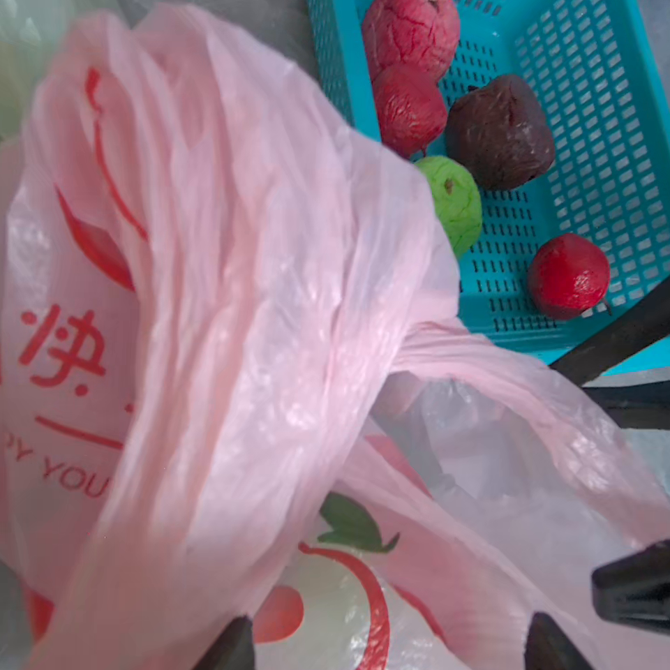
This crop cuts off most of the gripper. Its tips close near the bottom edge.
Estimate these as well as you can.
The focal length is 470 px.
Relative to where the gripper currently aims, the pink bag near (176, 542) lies 0.041m to the left and 0.023m up.
